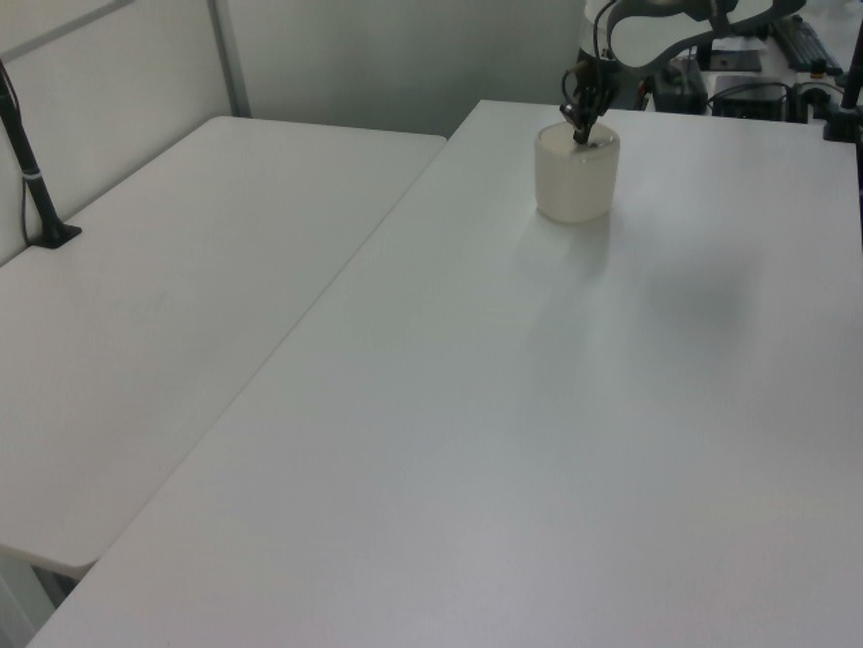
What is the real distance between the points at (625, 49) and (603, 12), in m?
0.124
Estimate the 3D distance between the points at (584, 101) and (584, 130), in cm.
7.8
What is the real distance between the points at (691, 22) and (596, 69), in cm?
23.5
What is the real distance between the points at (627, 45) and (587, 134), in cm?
30.3
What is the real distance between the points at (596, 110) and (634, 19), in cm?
28.4
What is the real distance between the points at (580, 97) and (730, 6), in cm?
33.0
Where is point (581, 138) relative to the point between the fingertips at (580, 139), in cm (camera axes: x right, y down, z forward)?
-0.1, 0.1, -1.6
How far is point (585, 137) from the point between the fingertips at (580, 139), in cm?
1.9
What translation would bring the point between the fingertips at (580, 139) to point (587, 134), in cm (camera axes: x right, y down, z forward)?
0.8, -0.4, -2.0
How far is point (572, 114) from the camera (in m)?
1.283
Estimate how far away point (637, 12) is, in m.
1.047
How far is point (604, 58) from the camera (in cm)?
121.1
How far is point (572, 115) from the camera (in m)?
1.286
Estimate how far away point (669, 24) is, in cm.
102.9
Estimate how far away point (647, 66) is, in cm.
107.8
